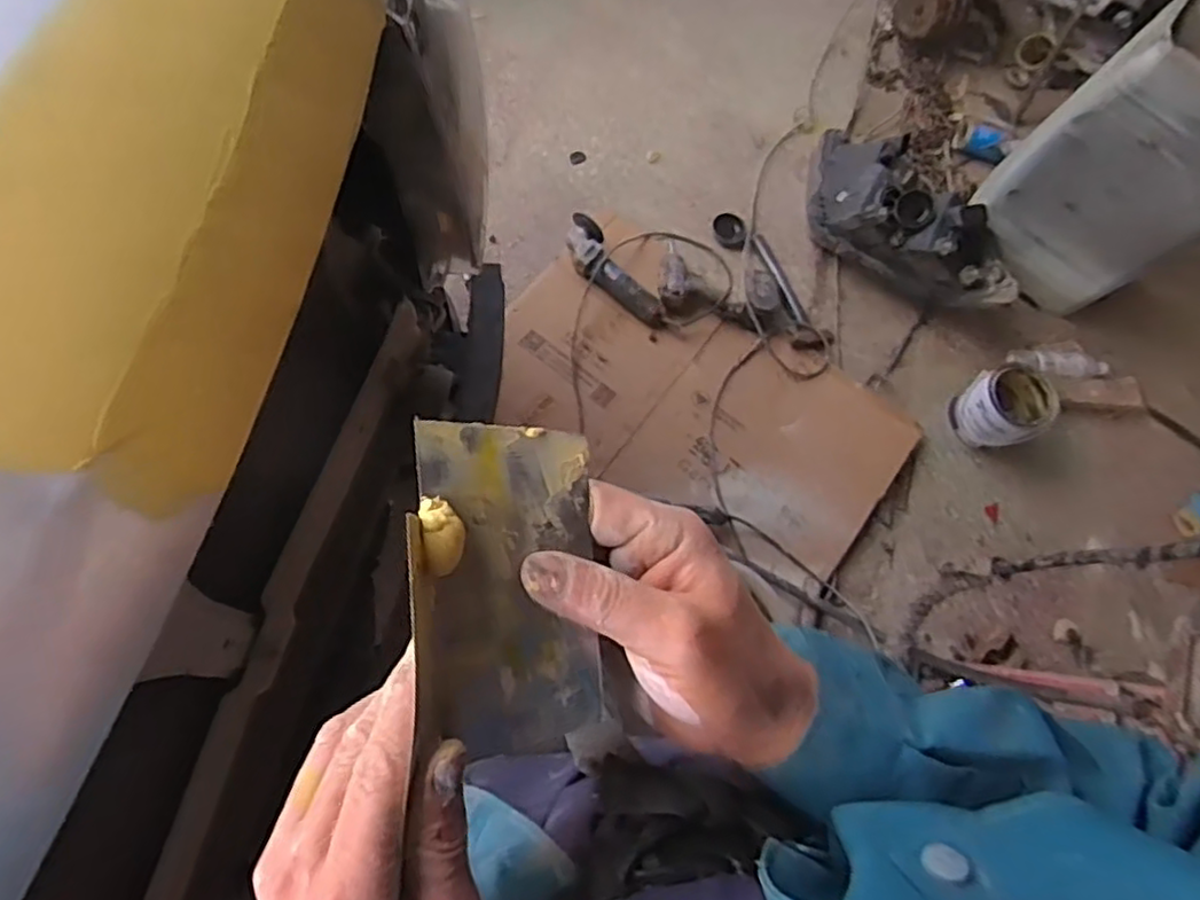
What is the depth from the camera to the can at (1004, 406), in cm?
164.5
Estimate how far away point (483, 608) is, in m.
0.31
